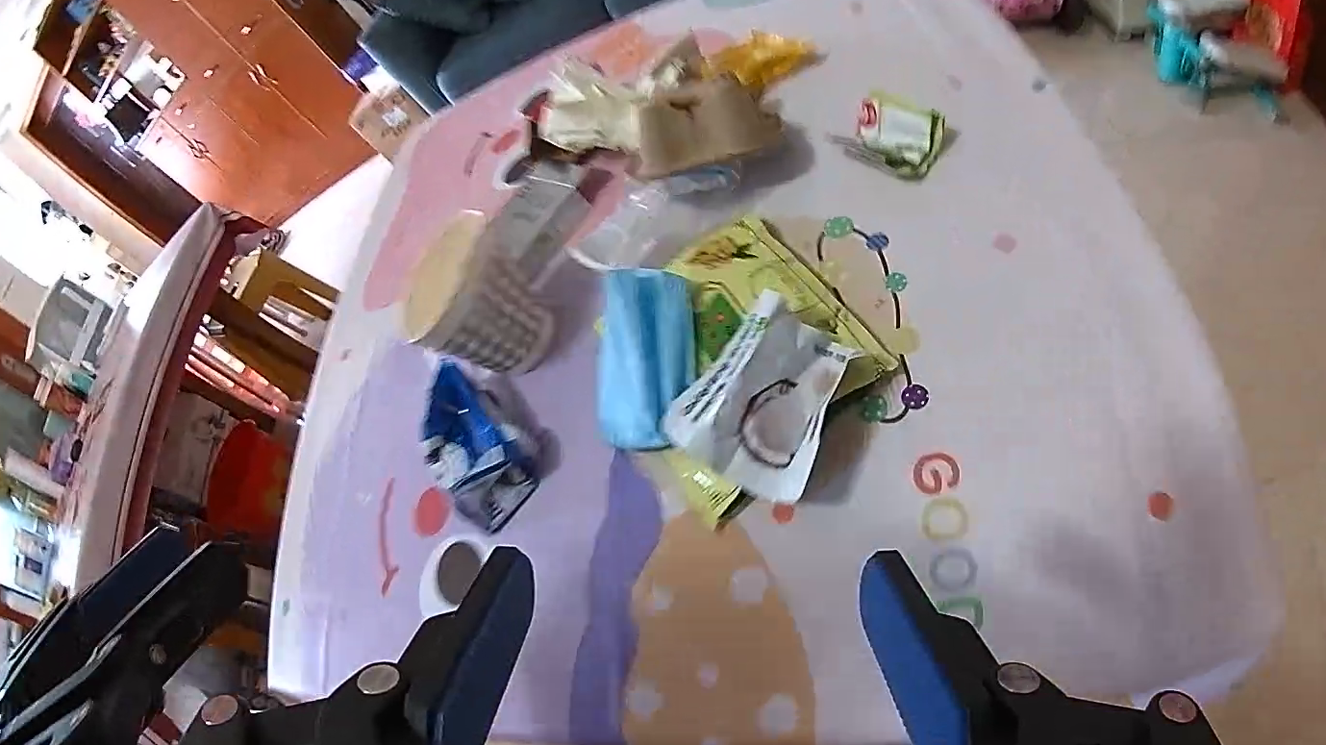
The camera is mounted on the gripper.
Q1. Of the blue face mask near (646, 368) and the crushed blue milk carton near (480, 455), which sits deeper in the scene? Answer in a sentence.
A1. I think the crushed blue milk carton.

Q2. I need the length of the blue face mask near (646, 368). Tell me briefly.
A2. 88 millimetres or so.

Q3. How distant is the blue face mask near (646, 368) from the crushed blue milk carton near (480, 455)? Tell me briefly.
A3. Looks like 118 millimetres.

